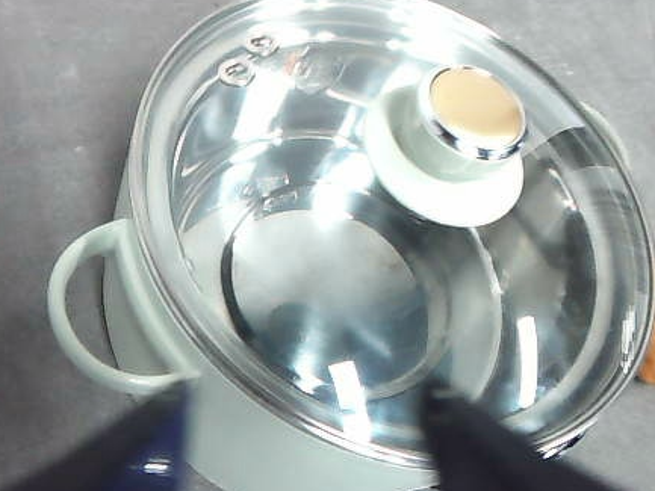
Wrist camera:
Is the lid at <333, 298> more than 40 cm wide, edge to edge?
no
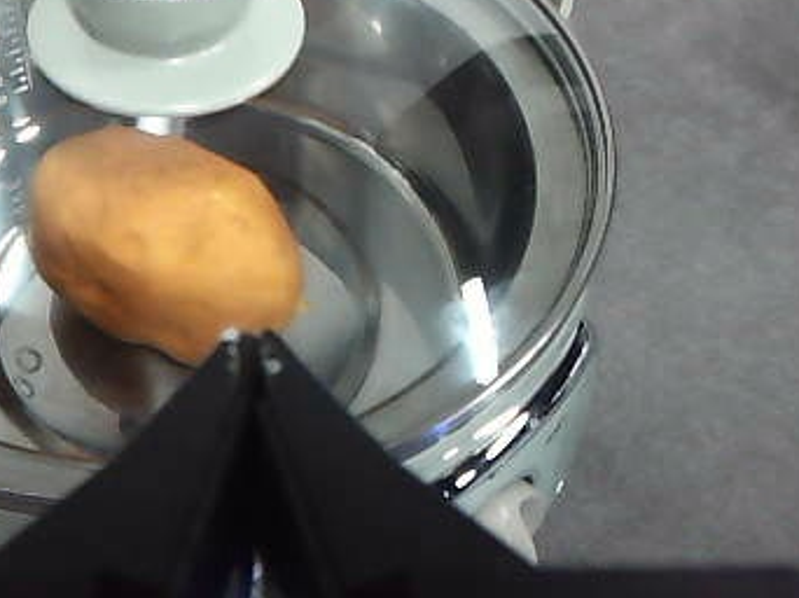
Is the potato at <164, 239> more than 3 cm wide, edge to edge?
yes
